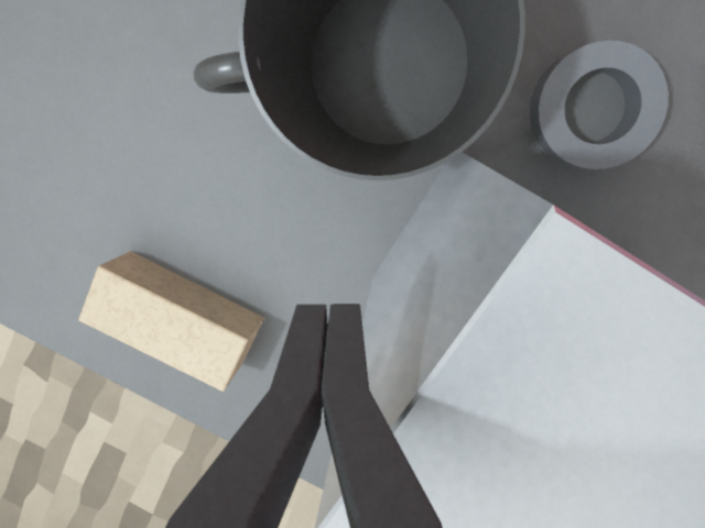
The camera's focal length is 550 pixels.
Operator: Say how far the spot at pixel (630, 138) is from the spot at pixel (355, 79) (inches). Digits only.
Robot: 4.9
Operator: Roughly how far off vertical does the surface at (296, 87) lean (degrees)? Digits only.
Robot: 6
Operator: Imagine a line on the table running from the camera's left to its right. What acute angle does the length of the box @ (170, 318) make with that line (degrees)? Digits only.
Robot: 26
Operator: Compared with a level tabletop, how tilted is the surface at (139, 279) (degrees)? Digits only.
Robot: 89
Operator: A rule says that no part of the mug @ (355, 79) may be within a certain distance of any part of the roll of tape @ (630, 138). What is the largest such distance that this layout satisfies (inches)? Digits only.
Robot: 1.1
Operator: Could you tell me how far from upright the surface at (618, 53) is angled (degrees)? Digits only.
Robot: 90
